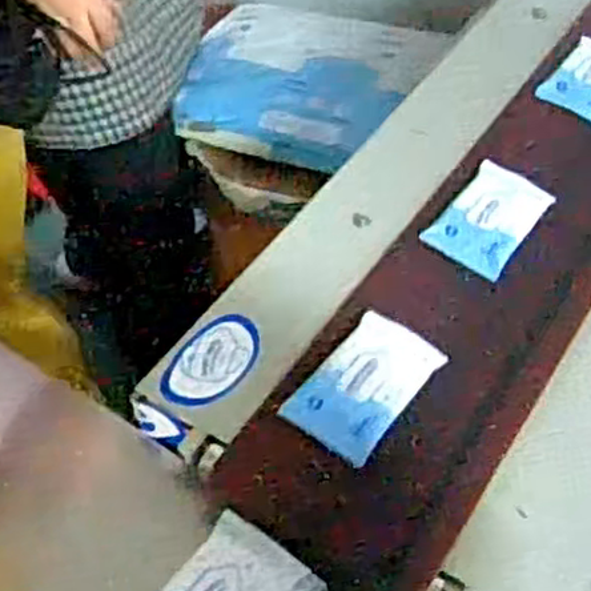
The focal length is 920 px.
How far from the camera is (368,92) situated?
1.577m

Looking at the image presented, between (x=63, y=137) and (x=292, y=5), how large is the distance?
65.7 centimetres

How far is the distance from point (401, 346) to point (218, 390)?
0.568 ft

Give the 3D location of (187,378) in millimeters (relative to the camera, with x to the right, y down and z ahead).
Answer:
(-97, 76, 876)

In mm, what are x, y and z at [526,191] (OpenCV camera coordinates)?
(275, -124, 1068)

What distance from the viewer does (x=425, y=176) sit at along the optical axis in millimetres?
1053

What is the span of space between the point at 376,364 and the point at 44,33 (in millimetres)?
646

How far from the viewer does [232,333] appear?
2.960ft

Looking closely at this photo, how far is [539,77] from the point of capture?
4.087 feet

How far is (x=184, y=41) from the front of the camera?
5.246ft

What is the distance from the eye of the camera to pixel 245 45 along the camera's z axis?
1.840m

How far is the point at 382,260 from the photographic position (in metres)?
1.008

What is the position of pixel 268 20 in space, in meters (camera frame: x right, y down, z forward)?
(-0.052, -0.548, 1.843)

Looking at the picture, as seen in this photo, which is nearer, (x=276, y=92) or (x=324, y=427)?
(x=324, y=427)

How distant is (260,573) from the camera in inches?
30.50

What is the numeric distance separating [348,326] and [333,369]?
5.3 cm

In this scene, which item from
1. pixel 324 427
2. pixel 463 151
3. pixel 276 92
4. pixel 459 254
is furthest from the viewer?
pixel 276 92

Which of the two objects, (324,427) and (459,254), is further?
(459,254)

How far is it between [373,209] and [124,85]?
0.611 metres

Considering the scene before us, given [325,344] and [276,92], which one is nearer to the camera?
[325,344]

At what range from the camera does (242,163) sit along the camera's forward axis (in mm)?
1561

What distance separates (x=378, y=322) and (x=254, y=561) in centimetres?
25.4

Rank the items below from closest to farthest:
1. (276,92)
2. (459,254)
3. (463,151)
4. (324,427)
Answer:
1. (324,427)
2. (459,254)
3. (463,151)
4. (276,92)
